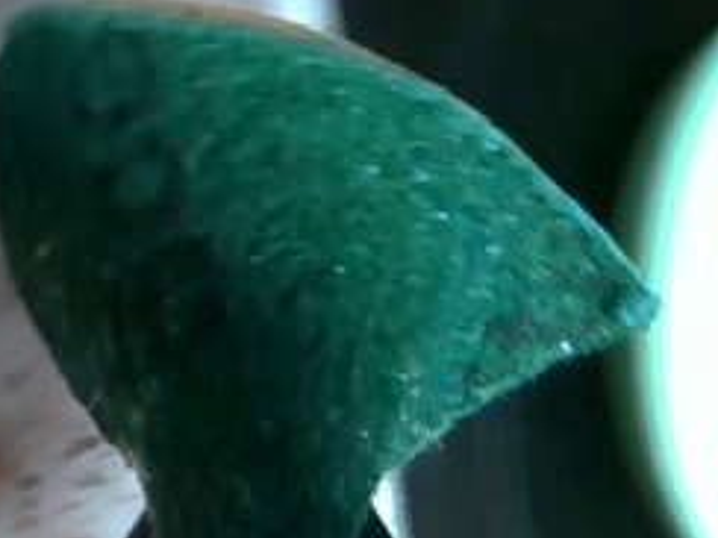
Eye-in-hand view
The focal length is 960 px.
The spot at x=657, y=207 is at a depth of 0.253 m.
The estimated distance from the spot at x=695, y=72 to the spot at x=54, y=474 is 0.197 m.
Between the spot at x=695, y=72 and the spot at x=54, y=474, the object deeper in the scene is the spot at x=695, y=72.
